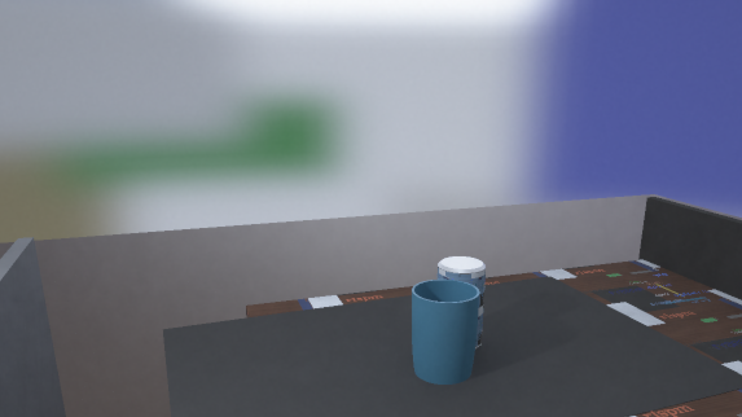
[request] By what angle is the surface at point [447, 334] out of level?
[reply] 89°
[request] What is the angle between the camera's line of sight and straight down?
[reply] 77°
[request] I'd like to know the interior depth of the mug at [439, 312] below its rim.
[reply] 11 cm
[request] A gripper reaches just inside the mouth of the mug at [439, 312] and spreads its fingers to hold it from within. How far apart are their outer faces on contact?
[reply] 8 cm
